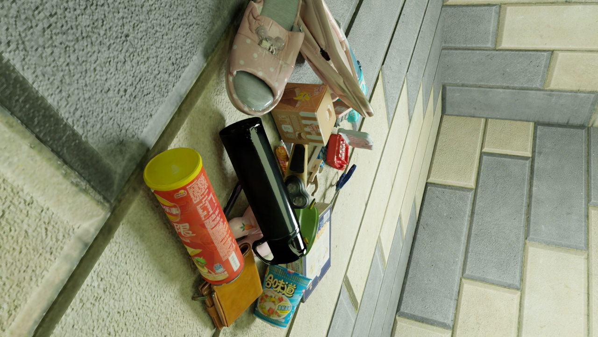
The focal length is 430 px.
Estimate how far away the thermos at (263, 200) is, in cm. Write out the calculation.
Edges: (242, 120), (284, 263)
Physical span across the line of sight ~ 23.9 cm
Apparent span = sqrt((284 - 242)**2 + (263 - 120)**2) = 149 px
Depth = focal length * physical span / apparent span = 430 * 23.9 / 149 = 69.0 cm
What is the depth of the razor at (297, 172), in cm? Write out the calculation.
Edges: (294, 143), (300, 209)
Physical span across the line of sight ~ 12.4 cm
Apparent span = sqrt((300 - 294)**2 + (209 - 143)**2) = 66 px
Depth = focal length * physical span / apparent span = 430 * 12.4 / 66 = 80.8 cm
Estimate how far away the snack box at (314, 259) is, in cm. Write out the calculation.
Edges: (326, 203), (303, 301)
Physical span across the line of sight ~ 24.3 cm
Apparent span = sqrt((326 - 303)**2 + (301 - 203)**2) = 101 px
Depth = focal length * physical span / apparent span = 430 * 24.3 / 101 = 103.5 cm
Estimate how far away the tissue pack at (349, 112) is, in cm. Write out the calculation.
Edges: (361, 70), (348, 121)
Physical span across the line of sight ~ 14.4 cm
Apparent span = sqrt((361 - 348)**2 + (121 - 70)**2) = 53 px
Depth = focal length * physical span / apparent span = 430 * 14.4 / 53 = 116.8 cm
